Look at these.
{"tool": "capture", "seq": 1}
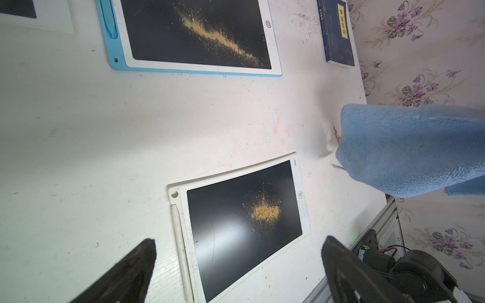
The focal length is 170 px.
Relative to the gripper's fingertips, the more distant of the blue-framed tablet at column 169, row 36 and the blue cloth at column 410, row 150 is the blue cloth.
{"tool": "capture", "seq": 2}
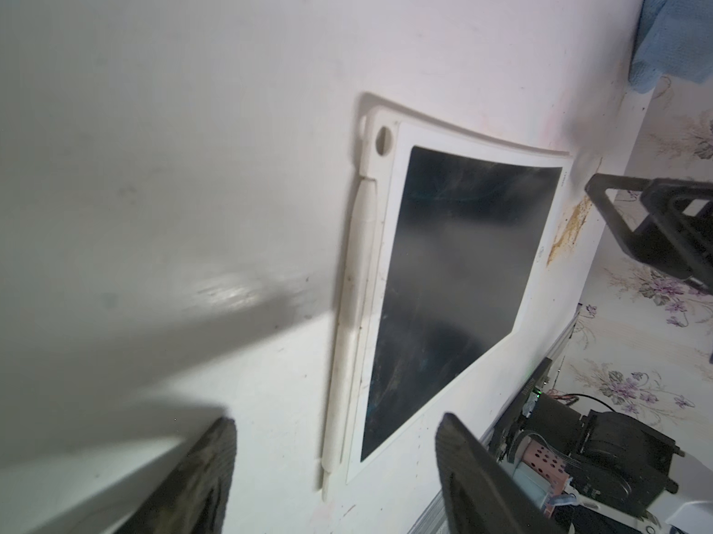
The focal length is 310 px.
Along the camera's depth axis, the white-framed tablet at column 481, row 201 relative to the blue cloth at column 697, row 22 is closer.
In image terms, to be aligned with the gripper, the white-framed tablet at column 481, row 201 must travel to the left.
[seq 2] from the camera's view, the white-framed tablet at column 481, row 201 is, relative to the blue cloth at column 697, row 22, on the left.
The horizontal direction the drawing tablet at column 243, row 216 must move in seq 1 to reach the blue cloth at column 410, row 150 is right.
